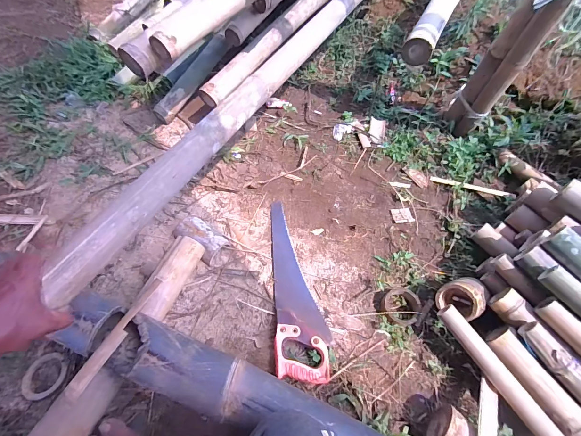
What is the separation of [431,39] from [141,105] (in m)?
0.957

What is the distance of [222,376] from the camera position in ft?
1.681

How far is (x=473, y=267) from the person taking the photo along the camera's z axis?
0.790 metres

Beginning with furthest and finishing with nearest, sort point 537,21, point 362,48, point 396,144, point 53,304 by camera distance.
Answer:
point 362,48, point 396,144, point 537,21, point 53,304

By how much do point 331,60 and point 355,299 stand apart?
0.995 m

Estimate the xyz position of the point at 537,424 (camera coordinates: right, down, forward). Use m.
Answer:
(0.462, 0.385, 0.575)

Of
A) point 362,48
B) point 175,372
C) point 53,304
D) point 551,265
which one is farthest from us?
point 362,48

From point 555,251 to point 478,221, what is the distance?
24.4 centimetres

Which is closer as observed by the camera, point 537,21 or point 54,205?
point 537,21

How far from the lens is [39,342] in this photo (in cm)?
67.1

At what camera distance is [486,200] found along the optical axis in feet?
2.910

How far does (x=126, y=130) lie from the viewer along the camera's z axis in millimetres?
1025

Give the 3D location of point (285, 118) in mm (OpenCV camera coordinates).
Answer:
(-18, -357, 1076)

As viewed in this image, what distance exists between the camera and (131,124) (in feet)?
3.413

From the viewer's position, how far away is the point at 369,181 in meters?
0.947

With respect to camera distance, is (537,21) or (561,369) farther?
(537,21)

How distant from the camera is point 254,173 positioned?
942 millimetres

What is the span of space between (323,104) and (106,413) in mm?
1066

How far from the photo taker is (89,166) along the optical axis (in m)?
0.932

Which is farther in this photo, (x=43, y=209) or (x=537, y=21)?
(x=43, y=209)

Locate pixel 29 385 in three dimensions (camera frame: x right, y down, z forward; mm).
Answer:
(-518, 331, 617)

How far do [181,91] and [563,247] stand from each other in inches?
44.30

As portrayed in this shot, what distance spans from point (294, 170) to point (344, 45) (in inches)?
27.10
